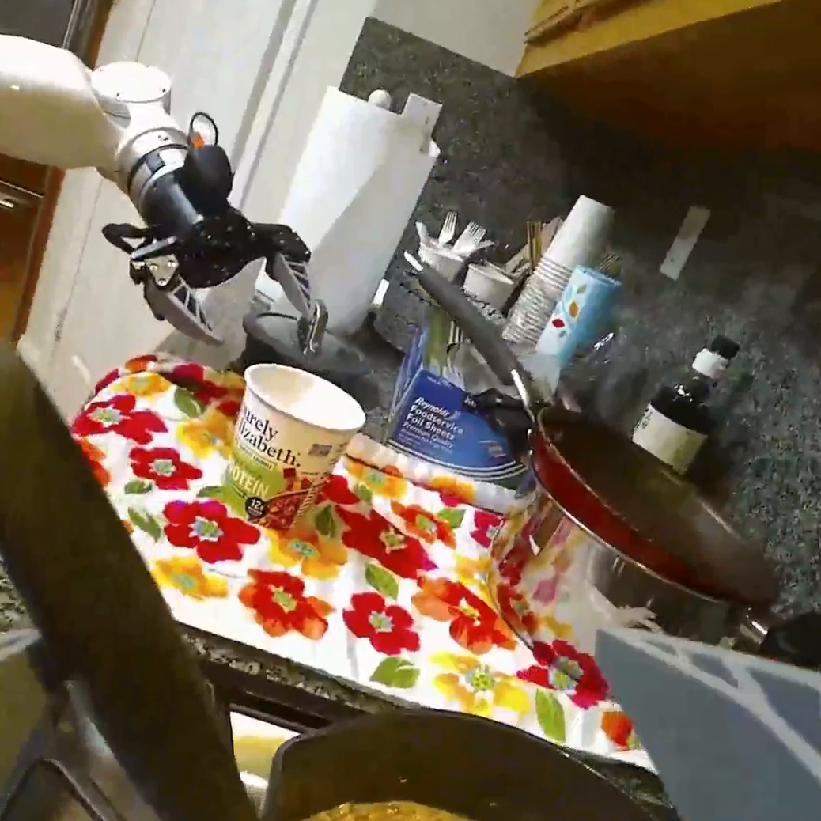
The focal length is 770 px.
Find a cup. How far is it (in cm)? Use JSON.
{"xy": [295, 424], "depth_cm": 50.9}
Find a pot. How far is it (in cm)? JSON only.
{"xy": [618, 544], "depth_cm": 47.5}
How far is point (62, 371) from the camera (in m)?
2.315
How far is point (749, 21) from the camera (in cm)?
52.9
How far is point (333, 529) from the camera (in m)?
0.580
